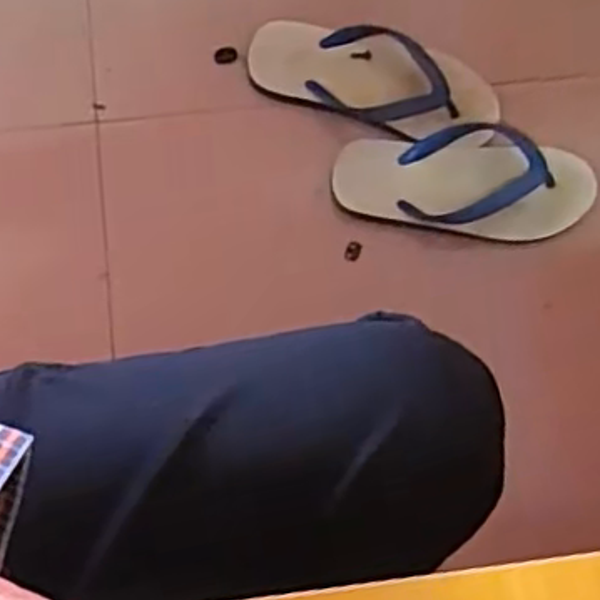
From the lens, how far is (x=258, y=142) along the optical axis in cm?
89.5

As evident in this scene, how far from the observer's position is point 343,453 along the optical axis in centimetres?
40.5

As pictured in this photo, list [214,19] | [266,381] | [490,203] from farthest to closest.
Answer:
[214,19], [490,203], [266,381]

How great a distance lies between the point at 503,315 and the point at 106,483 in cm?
53.9

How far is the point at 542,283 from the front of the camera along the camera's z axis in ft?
2.851

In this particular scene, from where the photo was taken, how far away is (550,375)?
0.845 metres

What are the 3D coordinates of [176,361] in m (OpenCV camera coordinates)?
(-0.056, 0.028, 0.440)

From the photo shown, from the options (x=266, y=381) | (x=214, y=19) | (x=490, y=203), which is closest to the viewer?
(x=266, y=381)

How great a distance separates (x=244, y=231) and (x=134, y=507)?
1.657ft

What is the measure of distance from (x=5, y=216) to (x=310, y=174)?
278mm

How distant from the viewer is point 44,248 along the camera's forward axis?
86.8 cm

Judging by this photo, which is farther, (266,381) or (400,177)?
(400,177)

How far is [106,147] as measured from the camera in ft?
2.954

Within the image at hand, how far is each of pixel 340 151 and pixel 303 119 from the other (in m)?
0.050

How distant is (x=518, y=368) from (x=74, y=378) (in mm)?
505

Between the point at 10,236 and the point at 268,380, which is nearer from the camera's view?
the point at 268,380

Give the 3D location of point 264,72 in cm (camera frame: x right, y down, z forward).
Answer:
(-3.3, -21.2, 90.9)

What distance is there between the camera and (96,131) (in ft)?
2.970

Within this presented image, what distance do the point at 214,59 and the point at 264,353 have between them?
55.8cm

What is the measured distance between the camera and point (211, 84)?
3.018 feet

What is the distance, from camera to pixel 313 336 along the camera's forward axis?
442 mm

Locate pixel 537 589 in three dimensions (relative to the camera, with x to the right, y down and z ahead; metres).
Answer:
(0.081, 0.098, 0.328)

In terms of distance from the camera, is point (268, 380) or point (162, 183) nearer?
point (268, 380)
